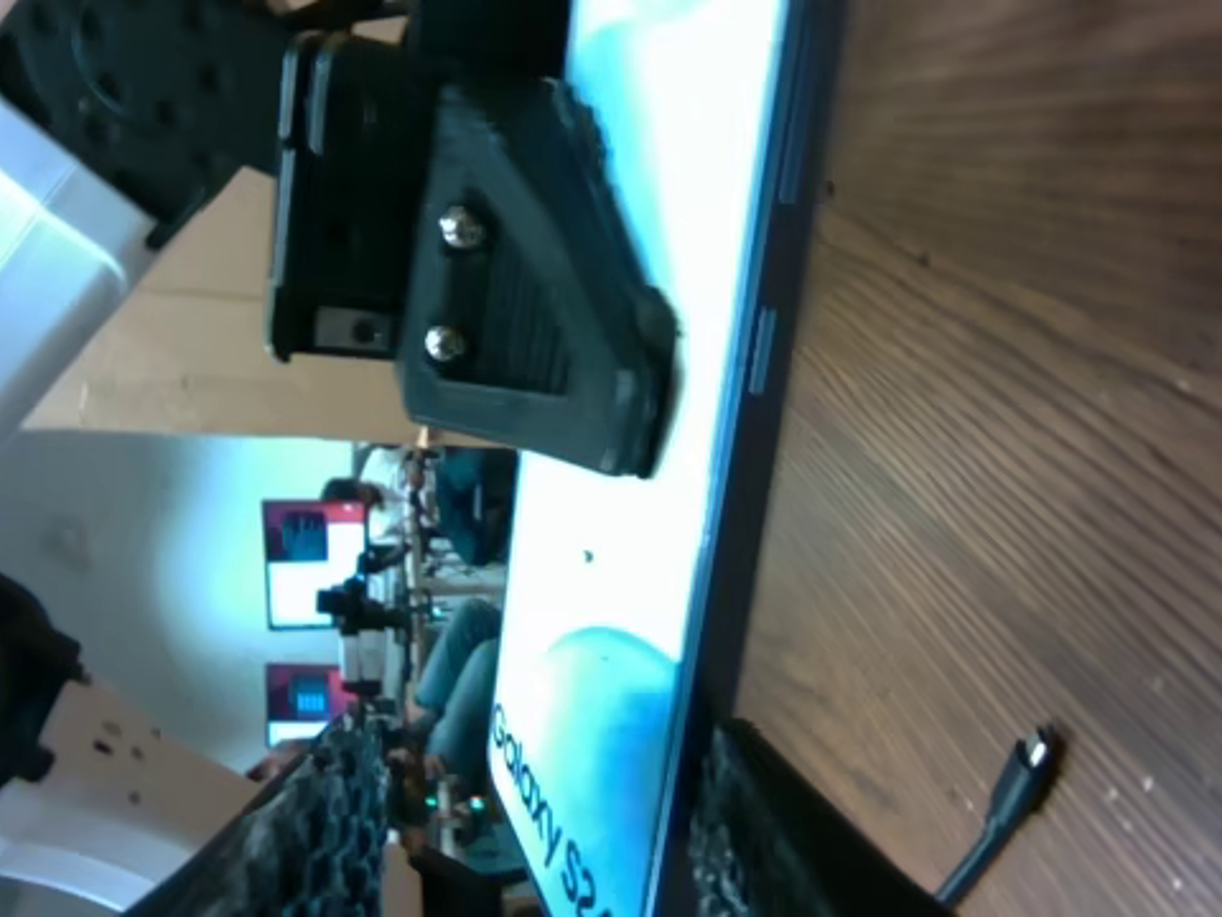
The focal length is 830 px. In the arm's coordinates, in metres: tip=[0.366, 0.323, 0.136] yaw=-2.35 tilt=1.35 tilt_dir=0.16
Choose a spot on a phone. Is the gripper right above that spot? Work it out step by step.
Phone: at (630, 587)
Going straight down, the gripper lands at: (649, 754)
Gap right in the image: about -0.006 m
Gap up in the image: about 0.021 m
Image right, in the arm's axes = (cos(yaw), sin(yaw)) = (cos(-2.35), sin(-2.35)) = (-0.703, -0.711)
Image up, in the arm's axes = (-sin(yaw), cos(yaw)) = (0.711, -0.703)
Move = gap right * image right + gap up * image up = -0.006 * (-0.703, -0.711) + 0.021 * (0.711, -0.703) = (0.019, -0.010) m
Goal = tip + move = (0.366, 0.323) + (0.019, -0.010) = (0.385, 0.313) m
Distance to move = sqrt(0.019^2 + (-0.010)^2) = 0.021 m
Lined up (within 0.02 m)? 0.021 >= 0.02, so no
